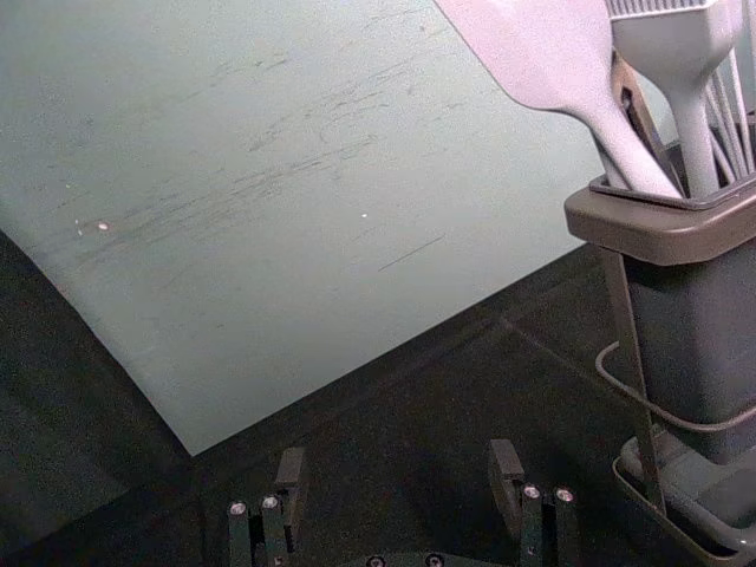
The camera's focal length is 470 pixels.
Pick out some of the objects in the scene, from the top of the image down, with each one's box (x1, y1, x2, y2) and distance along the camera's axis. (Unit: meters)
light gray spatula: [436, 0, 680, 197], 0.142 m
dark gray utensil holder: [565, 176, 756, 464], 0.147 m

